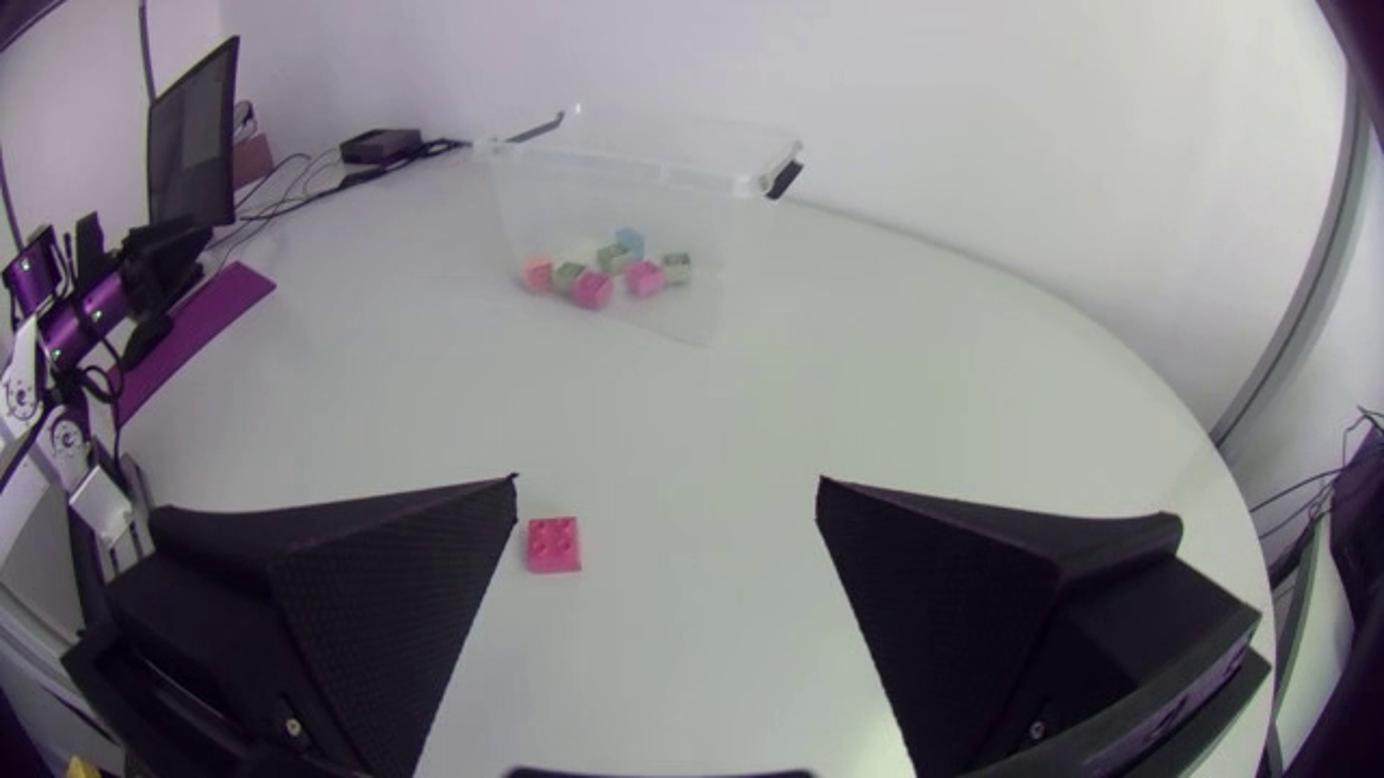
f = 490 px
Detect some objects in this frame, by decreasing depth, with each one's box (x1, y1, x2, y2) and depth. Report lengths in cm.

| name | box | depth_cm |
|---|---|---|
| small black box | [340, 130, 422, 164] | 91.6 |
| pink toy brick | [523, 255, 554, 294] | 49.7 |
| green toy brick | [551, 261, 588, 296] | 49.0 |
| pink toy brick | [571, 270, 612, 309] | 48.2 |
| pink toy brick | [625, 261, 664, 298] | 44.3 |
| green toy brick | [597, 242, 634, 277] | 44.1 |
| green toy brick | [662, 253, 692, 285] | 41.8 |
| clear plastic box | [476, 106, 802, 344] | 34.4 |
| pink toy brick | [528, 517, 582, 573] | 29.1 |

